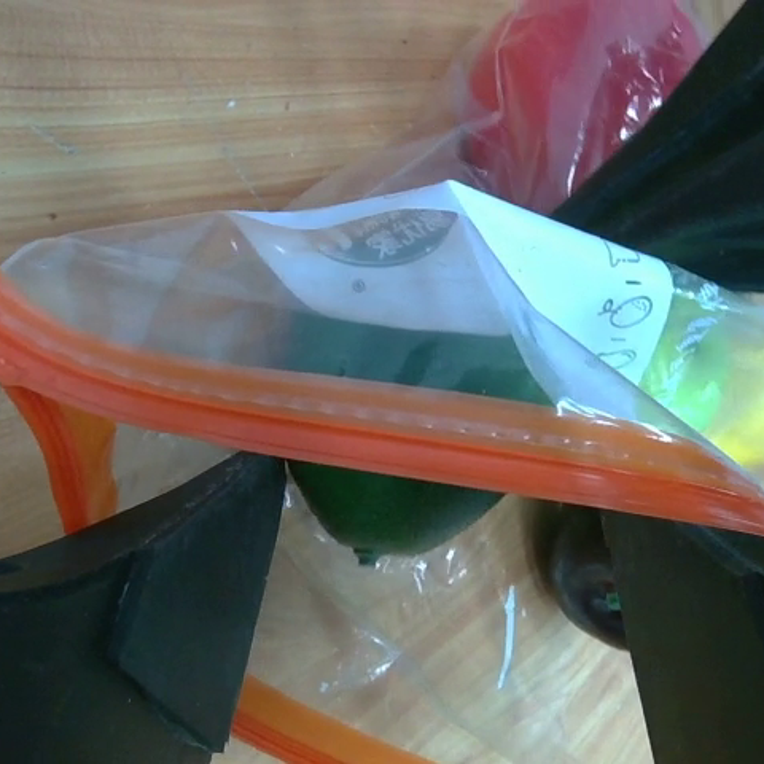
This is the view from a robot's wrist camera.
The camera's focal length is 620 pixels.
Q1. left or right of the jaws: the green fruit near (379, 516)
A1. Left.

